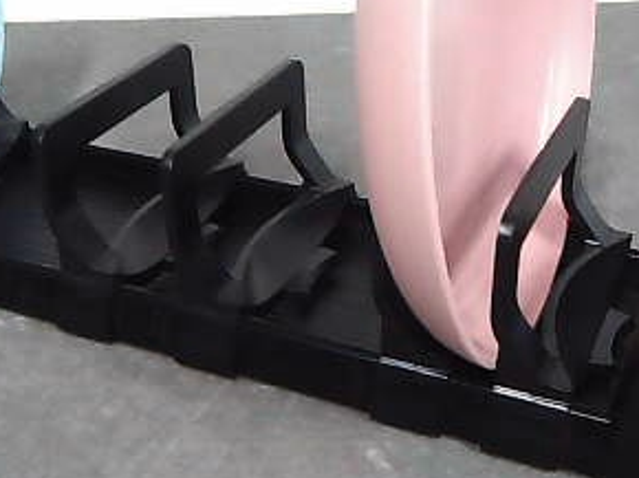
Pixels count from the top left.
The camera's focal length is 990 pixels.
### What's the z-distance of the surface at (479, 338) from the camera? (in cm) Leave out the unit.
28.9

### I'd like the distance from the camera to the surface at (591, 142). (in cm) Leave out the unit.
52.2

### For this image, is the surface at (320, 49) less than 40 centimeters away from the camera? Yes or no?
no

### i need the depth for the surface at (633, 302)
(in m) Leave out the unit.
0.369

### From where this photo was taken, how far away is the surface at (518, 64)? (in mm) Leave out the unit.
381

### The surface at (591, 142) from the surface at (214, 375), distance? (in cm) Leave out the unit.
26.4

